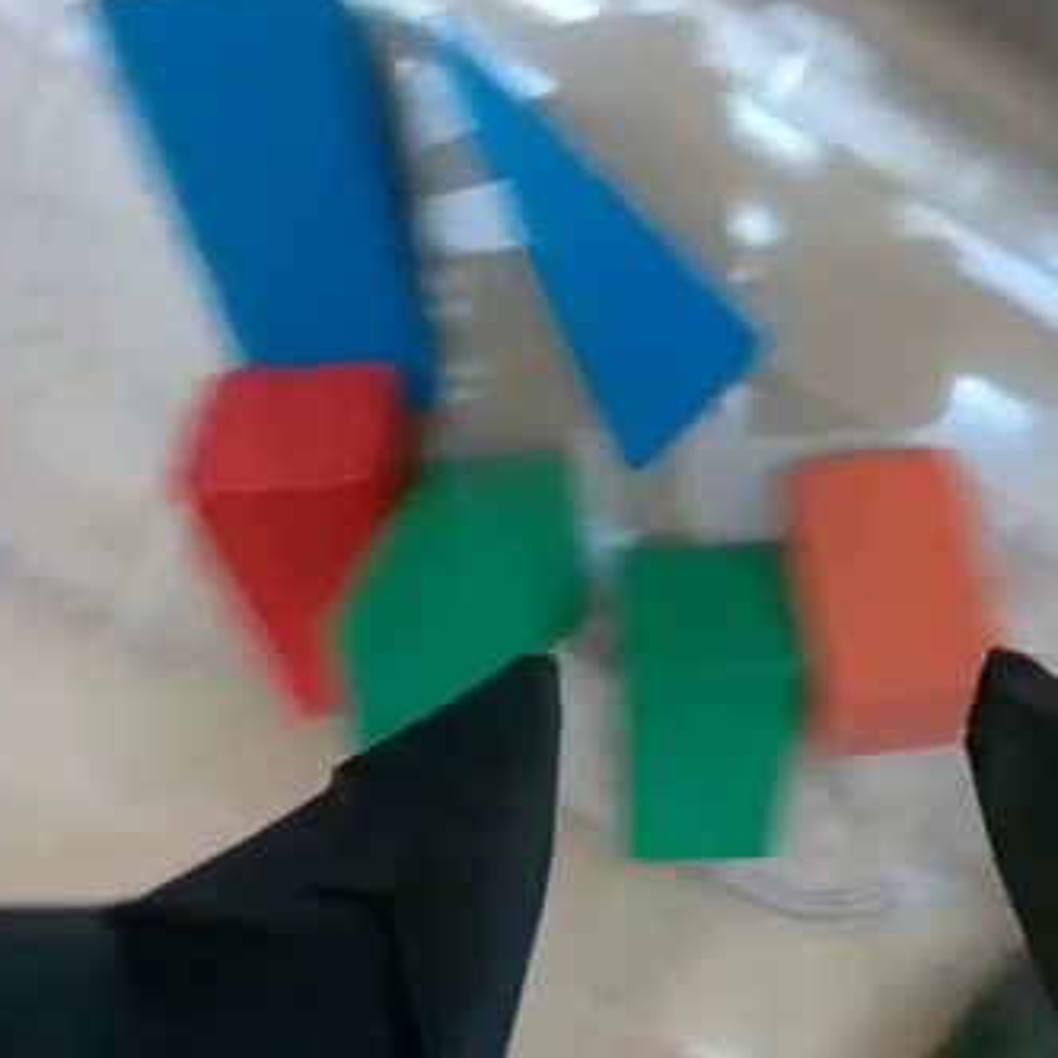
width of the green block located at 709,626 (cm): 2.7
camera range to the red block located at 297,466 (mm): 152
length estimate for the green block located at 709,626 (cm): 5.6
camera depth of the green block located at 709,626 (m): 0.169
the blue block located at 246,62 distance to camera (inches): 5.3
